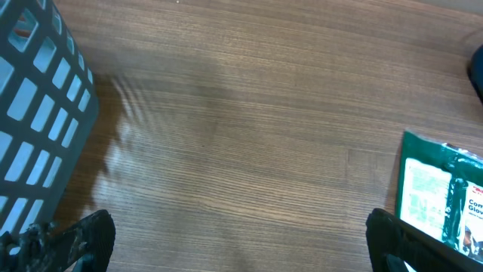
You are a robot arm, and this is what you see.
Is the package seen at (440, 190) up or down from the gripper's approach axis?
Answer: down
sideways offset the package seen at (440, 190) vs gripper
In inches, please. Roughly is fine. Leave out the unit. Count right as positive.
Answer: 10
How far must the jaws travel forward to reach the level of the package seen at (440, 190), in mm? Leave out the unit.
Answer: 167
